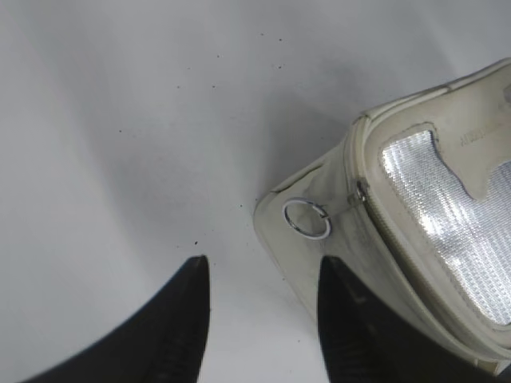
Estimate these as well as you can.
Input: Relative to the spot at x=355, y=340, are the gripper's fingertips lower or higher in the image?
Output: Higher
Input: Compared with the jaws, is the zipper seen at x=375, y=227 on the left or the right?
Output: Right
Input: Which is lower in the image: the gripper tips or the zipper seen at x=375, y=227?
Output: The gripper tips
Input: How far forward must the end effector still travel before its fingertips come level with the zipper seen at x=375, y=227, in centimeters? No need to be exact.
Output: 7 centimeters
